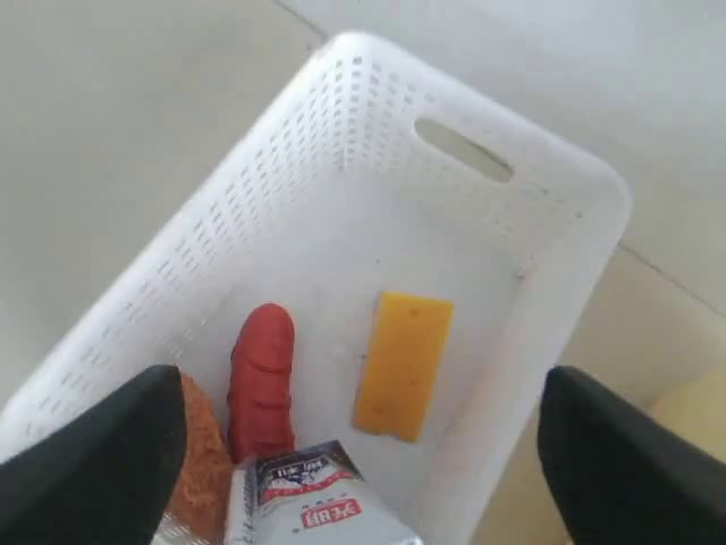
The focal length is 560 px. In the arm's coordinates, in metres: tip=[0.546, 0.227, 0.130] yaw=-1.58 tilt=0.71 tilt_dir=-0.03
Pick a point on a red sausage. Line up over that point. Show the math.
Red sausage: at (262, 380)
Spot straight below the gripper: (350, 434)
Gap right in the image ~ -0.040 m
Gap up in the image ~ 0.021 m
Image right, in the arm's axes = (cos(yaw), sin(yaw)) = (cos(-1.58), sin(-1.58)) = (-0.009, -1.000)
Image up, in the arm's axes = (-sin(yaw), cos(yaw)) = (1.000, -0.009)
Move = gap right * image right + gap up * image up = -0.040 * (-0.009, -1.000) + 0.021 * (1.000, -0.009) = (0.021, 0.040) m
Goal = tip + move = (0.546, 0.227) + (0.021, 0.040) = (0.567, 0.267) m
Distance to move = sqrt(0.021**2 + 0.040**2) = 0.045 m
Lined up before the move (within 0.02 m)? 0.045 >= 0.02, so no
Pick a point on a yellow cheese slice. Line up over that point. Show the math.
Yellow cheese slice: at (403, 363)
Spot straight below the gripper: (350, 434)
Gap right in the image ~ 0.022 m
Gap up in the image ~ 0.029 m
Image right, in the arm's axes = (cos(yaw), sin(yaw)) = (cos(-1.58), sin(-1.58)) = (-0.009, -1.000)
Image up, in the arm's axes = (-sin(yaw), cos(yaw)) = (1.000, -0.009)
Move = gap right * image right + gap up * image up = 0.022 * (-0.009, -1.000) + 0.029 * (1.000, -0.009) = (0.029, -0.022) m
Goal = tip + move = (0.546, 0.227) + (0.029, -0.022) = (0.575, 0.205) m
Distance to move = sqrt(0.029**2 + (-0.022)**2) = 0.036 m
Lined up before the move (within 0.02 m)? 0.036 >= 0.02, so no
